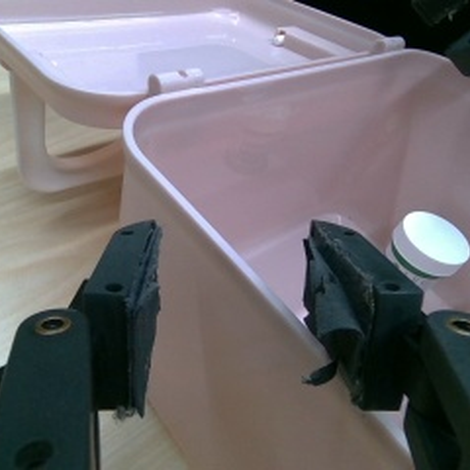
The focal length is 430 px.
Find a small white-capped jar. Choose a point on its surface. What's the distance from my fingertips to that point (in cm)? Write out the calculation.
Where the fingertips would meet: at (234, 263), depth ≈ 11.4 cm
Small white-capped jar: at (429, 251), depth ≈ 23.8 cm
Ahead = object depth - fingertip depth = 23.8 - 11.4 = 12.4 cm
Right of the fingertips ≈ 12.1 cm
Down from the fingertips ≈ 0.2 cm
Straight-line distance = √(ahead² + right² + down²) = √(12.4² + 12.1² + 0.2²) = 17.3 cm
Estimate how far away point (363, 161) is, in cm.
28.4
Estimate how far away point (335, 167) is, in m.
0.276
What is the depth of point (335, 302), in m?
0.083
